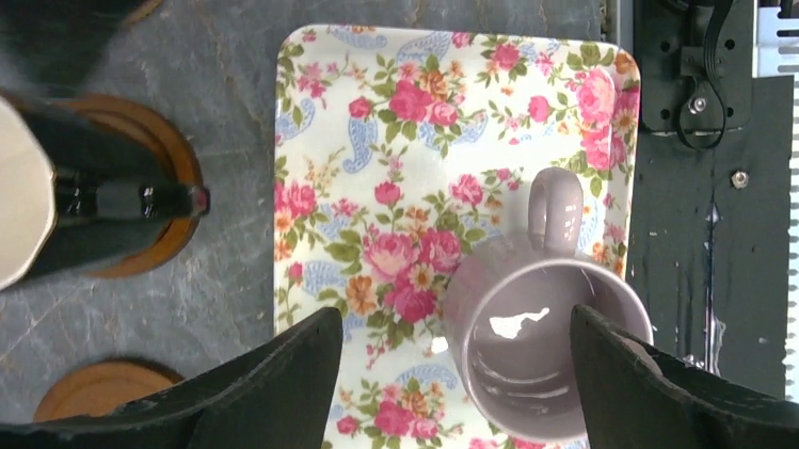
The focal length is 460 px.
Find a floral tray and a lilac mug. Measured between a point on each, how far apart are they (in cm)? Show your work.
Floral tray: pixel (428, 116), depth ≈ 28.2 cm
Lilac mug: pixel (513, 343), depth ≈ 29.8 cm
Difference in the image plane ≈ 15.2 cm
Depth difference = 29.8 - 28.2 = 1.6 cm
Distance = √(difference in the image plane² + depth difference²) = √(15.2² + 1.6²) = 15.3 cm
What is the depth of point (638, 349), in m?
0.10
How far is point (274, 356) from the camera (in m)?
0.10
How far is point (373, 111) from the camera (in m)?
0.28
